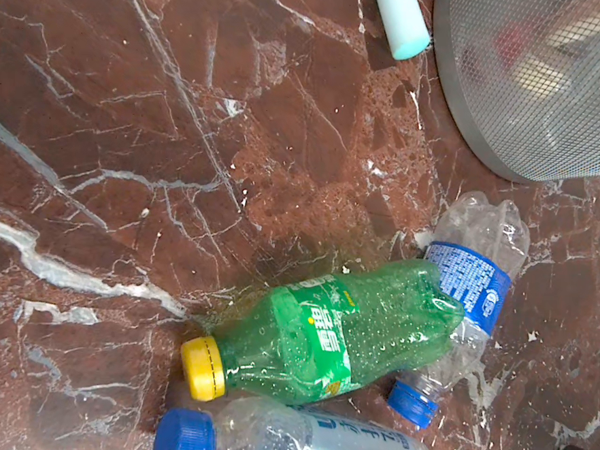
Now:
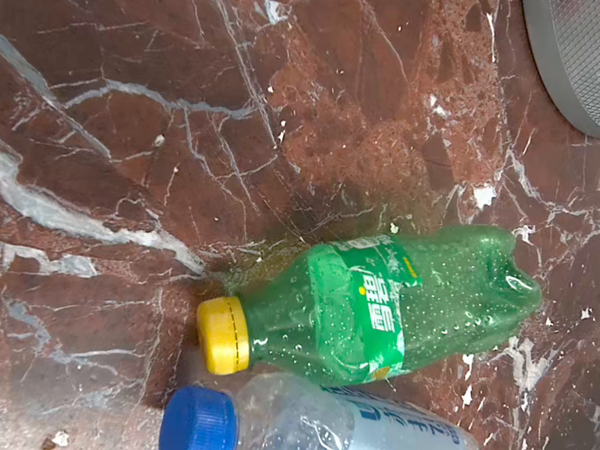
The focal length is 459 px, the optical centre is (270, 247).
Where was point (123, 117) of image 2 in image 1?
[116, 197]
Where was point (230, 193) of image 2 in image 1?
[204, 250]
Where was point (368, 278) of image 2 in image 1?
[315, 310]
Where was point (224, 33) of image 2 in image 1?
[193, 127]
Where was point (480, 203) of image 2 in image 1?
[421, 245]
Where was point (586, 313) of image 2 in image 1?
[533, 336]
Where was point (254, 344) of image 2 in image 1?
[227, 372]
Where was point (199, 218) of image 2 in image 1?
[179, 271]
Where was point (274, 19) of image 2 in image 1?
[232, 113]
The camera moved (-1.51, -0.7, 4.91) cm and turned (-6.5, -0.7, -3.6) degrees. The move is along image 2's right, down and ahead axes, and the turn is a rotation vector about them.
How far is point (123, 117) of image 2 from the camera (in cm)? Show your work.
In image 1: (116, 197)
Lens distortion: small, but non-square pixels can throw off triangulation
Depth by eye ≈ 18.4 cm
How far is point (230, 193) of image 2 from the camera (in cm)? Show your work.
In image 1: (204, 250)
Lens distortion: small
With the camera's turn undone = (204, 250) rotated by (6.5, 0.7, 3.6) degrees = (211, 194)
Parallax in x = 211 - 230 = -19 px
Pixels from centre = 211 - 270 = -59 px
Depth = (focal length · move right - pixels from centre · move ahead) / parallax = (459 · (-1.51) - (-59) · 4.91) / (-19) = (-693.09 - (-289.69)) / (-19) = -403.4 / (-19) = 21.2 cm
